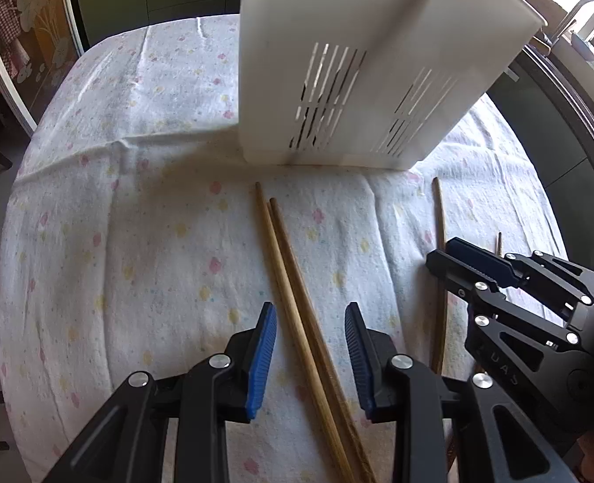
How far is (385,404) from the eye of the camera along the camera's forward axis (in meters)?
0.063

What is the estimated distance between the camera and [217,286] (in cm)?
14.5

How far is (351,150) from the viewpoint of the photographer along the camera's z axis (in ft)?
0.552

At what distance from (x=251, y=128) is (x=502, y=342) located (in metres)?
0.168

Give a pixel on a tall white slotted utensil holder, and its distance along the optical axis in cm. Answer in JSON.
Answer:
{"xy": [356, 67], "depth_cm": 10.4}

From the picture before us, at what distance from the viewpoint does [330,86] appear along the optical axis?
116 mm

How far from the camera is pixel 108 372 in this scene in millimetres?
114

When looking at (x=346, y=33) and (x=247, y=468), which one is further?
(x=247, y=468)

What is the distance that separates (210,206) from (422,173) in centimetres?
16.3

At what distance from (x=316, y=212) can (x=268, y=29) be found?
0.364 feet

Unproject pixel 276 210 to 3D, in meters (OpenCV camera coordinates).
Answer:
(-0.013, -0.019, 0.164)

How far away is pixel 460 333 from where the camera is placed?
158 mm

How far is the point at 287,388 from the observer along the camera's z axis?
131 millimetres

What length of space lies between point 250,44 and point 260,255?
111 millimetres

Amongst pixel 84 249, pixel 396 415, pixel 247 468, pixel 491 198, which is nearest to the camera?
pixel 396 415

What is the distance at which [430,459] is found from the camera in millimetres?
39

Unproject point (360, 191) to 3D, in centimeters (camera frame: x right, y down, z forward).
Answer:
(4.3, -3.4, 18.0)
